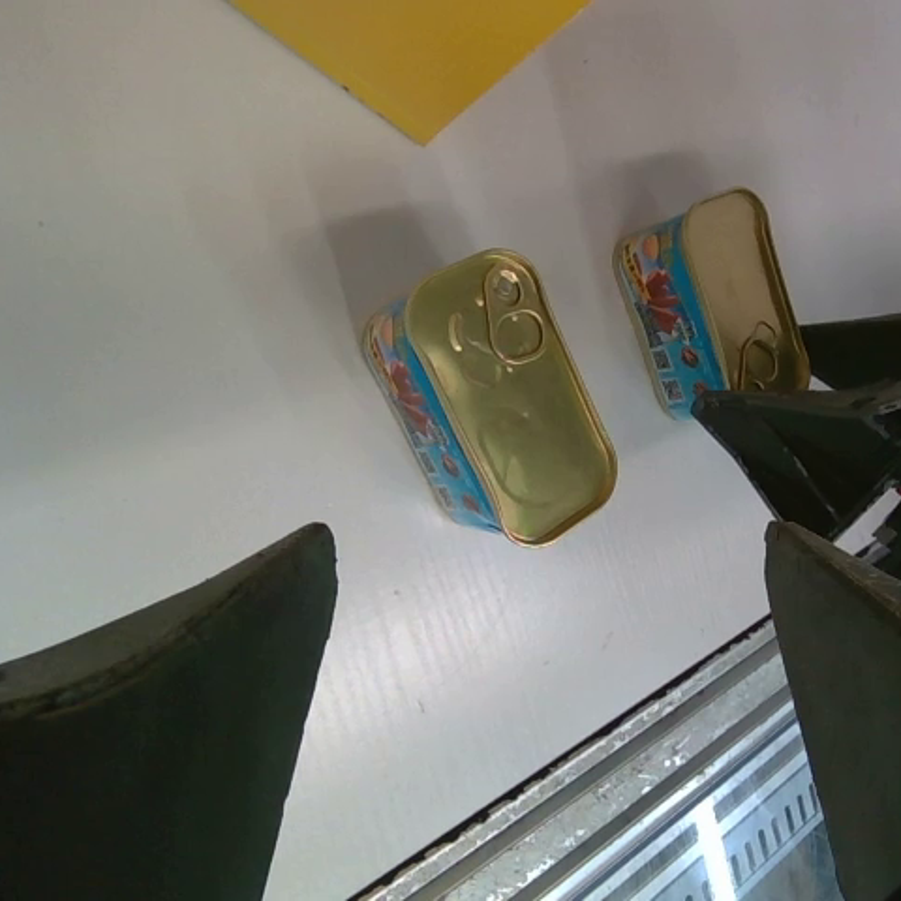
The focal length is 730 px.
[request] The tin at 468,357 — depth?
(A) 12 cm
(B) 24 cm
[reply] (B)
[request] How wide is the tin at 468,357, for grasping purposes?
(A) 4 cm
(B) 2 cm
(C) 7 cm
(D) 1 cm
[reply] (C)
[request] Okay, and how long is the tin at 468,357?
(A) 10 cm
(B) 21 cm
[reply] (A)
